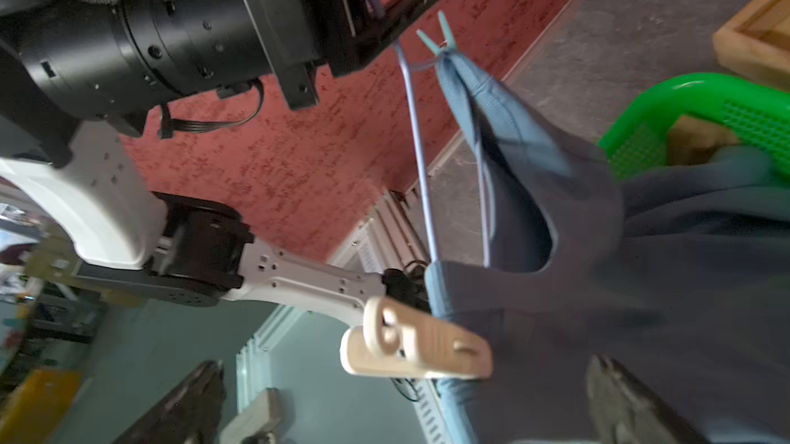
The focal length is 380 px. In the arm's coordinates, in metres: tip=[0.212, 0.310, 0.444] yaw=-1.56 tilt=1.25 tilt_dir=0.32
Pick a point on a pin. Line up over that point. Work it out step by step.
Pin: pixel (415, 347)
Where the gripper would land: (558, 424)
Gap right in the image ≈ -0.015 m
Gap up in the image ≈ 0.015 m
Image right, in the arm's axes = (cos(yaw), sin(yaw)) = (cos(-1.56), sin(-1.56)) = (0.011, -1.000)
Image up, in the arm's axes = (-sin(yaw), cos(yaw)) = (1.000, 0.011)
Move = gap right × image right + gap up × image up = -0.015 × (0.011, -1.000) + 0.015 × (1.000, 0.011) = (0.015, 0.015) m
Target = tip + move = (0.212, 0.310) + (0.015, 0.015) = (0.227, 0.325) m
Distance to move = √(0.015² + 0.015²) = 0.021 m
Lined up before moving (within 0.02 m)? 0.021 ≥ 0.02, so no
